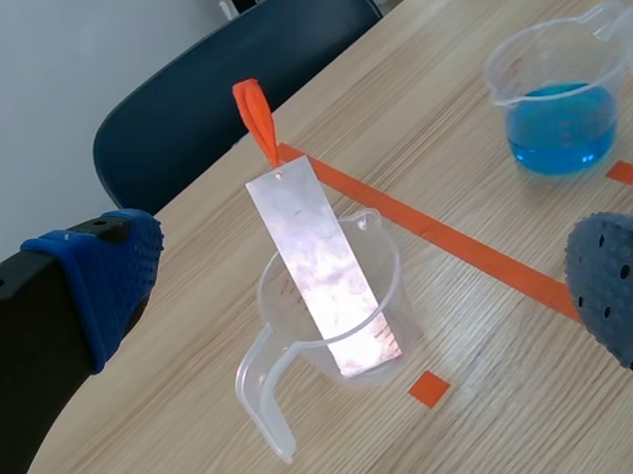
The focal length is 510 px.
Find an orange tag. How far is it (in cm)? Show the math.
Position in the image: (253, 107)
Endpoints: (244, 81), (273, 166)
Span in pixels = sqrt((273 - 244)**2 + (166 - 81)**2) = 90 px
True span ~ 5.6 cm
Depth = focal length * true span / span in pixels = 510 * 5.6 / 90 = 31.7 cm
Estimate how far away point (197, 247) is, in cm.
51.9
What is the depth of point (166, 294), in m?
0.490
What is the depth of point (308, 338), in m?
0.335
